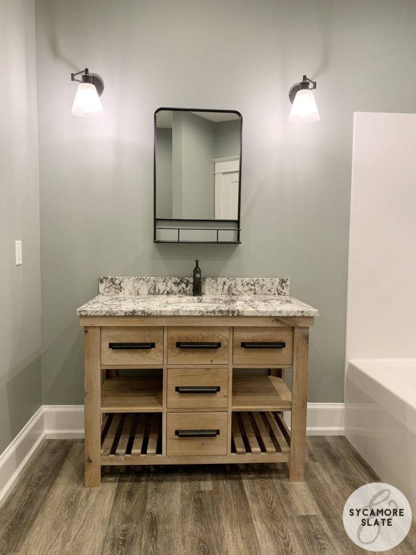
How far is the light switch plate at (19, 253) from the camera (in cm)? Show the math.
Edge pixels: (18, 240), (18, 265)
Actual size ≈ 13.1 cm
Apparent size = 265 - 240 = 25 px
Focal length ≈ 380 px
Depth = focal length × actual size / apparent size = 380 × 13.1 / 25 = 199.1 cm
